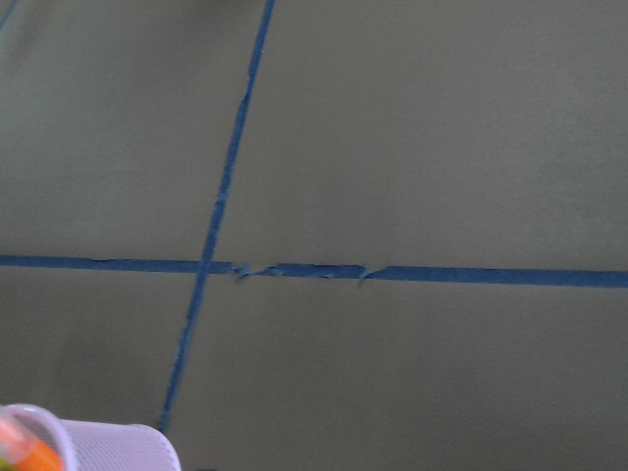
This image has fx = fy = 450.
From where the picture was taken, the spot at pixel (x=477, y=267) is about 29cm away.
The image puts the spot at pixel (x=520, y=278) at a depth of 28cm.
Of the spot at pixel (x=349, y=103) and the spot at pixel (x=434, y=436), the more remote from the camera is the spot at pixel (x=349, y=103).
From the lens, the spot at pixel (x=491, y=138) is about 33cm away.
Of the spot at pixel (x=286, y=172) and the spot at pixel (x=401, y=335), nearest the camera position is the spot at pixel (x=401, y=335).
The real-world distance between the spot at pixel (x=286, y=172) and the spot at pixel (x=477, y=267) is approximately 16cm.
